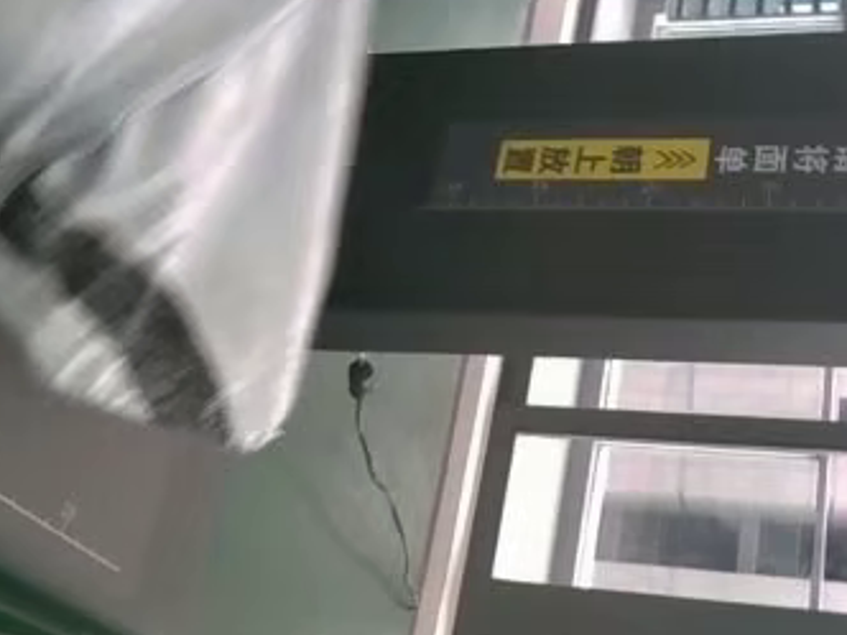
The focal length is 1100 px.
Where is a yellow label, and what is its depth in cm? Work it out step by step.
Pixel: (554, 159)
Opposite edges: (496, 160), (710, 160)
Span in the image = 710 - 496 = 214 px
Actual span: about 9.2 cm
Distance from the camera = focal length * actual span / span in the image = 1100 * 9.2 / 214 = 47.3 cm
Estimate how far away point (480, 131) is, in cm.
49.3
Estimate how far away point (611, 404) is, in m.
3.864
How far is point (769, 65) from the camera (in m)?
0.464
